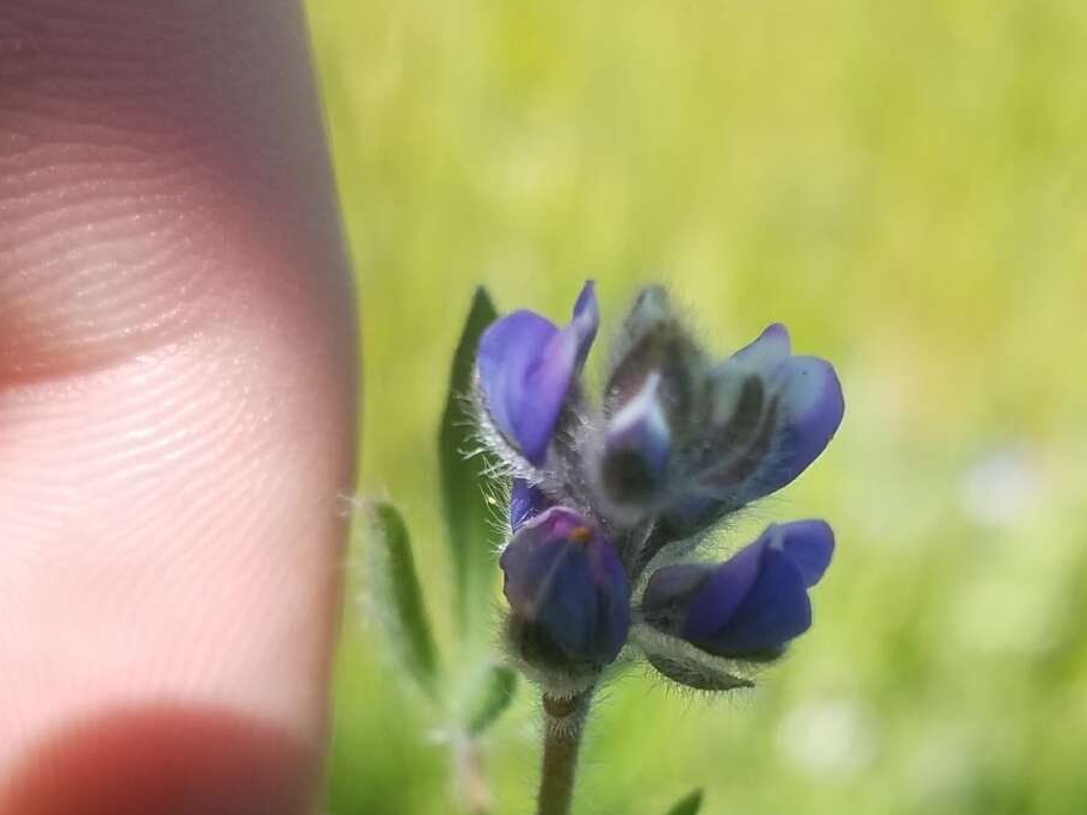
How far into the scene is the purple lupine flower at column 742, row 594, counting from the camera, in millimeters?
114 mm
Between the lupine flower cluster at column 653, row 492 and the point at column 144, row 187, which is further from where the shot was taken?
the point at column 144, row 187
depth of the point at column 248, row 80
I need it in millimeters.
160 mm
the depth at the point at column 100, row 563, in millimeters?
165 mm
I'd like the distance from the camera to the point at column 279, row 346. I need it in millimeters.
165 mm
